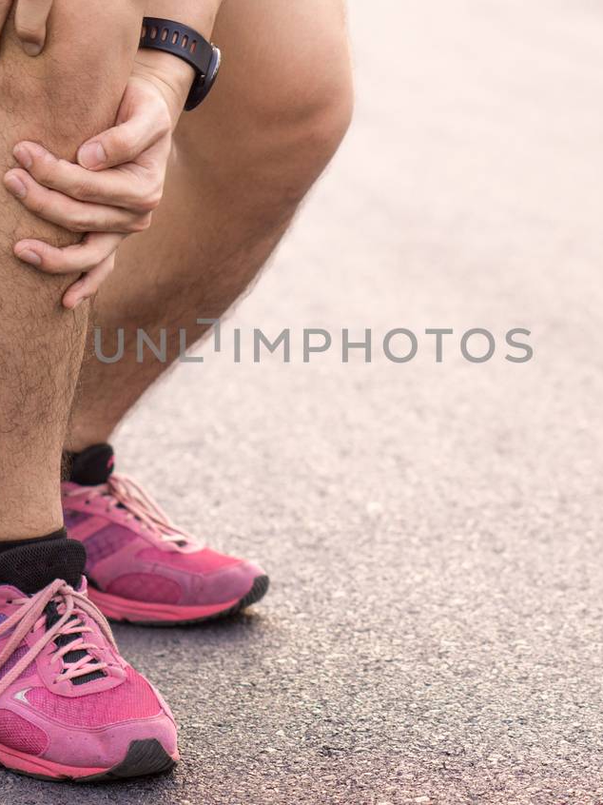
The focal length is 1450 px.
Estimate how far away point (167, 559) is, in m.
1.962
